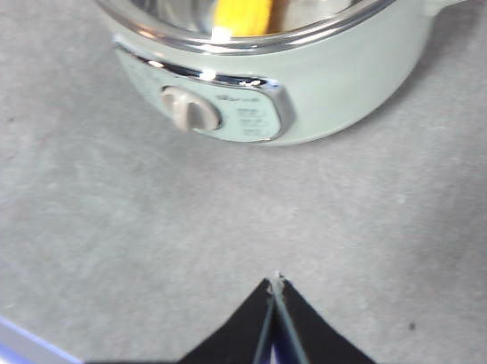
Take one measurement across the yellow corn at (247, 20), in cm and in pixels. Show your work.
Physical size ≈ 3.9 cm
Endpoints: (213, 20), (269, 20)
Apparent size = 269 - 213 = 56 px
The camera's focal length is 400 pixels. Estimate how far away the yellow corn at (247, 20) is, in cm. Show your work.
Depth = focal length · physical size / apparent size = 400 · 3.9 / 56 = 27.9 cm
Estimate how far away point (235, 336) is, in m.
0.090
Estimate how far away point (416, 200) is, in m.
0.313
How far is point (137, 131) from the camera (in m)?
0.358
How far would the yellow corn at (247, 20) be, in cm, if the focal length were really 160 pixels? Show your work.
Depth = focal length · physical size / apparent size = 160 · 3.9 / 56 = 11.1 cm
